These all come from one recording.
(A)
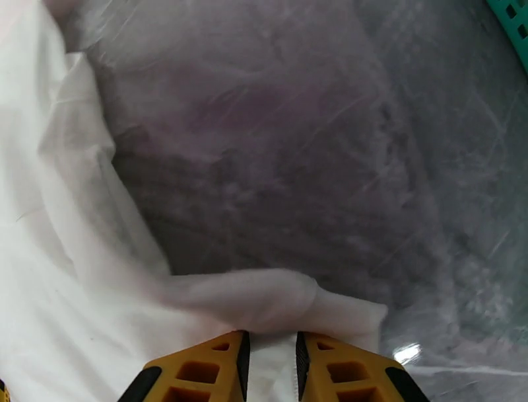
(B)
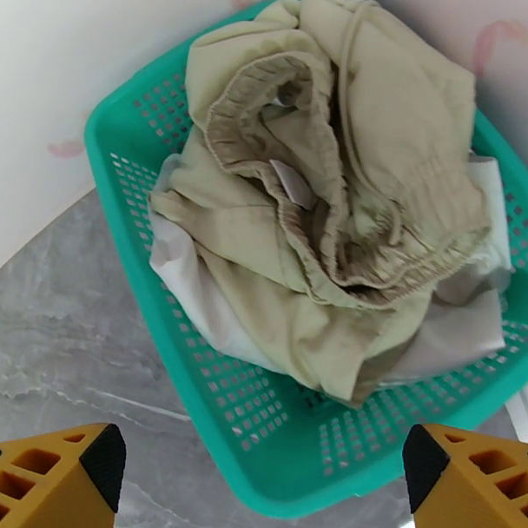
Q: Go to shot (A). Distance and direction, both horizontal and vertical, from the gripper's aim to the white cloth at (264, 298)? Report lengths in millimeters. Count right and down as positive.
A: -5, -15
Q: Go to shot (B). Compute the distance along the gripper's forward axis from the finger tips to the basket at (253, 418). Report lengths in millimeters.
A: 99
